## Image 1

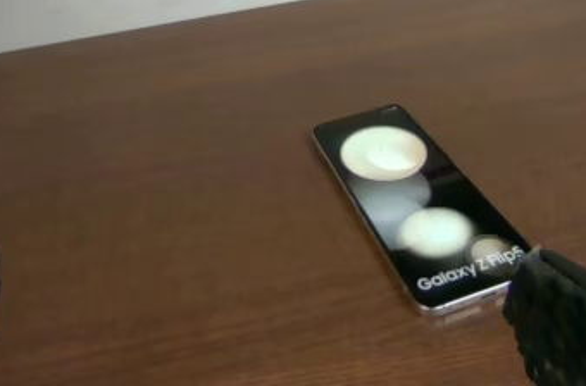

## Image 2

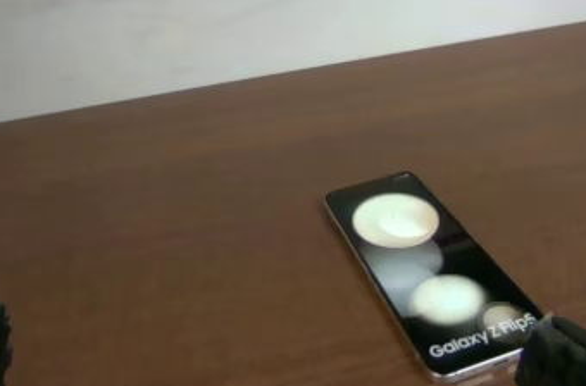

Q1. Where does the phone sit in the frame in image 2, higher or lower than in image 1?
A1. lower

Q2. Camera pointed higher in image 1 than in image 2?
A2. no

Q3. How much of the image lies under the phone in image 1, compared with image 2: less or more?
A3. more

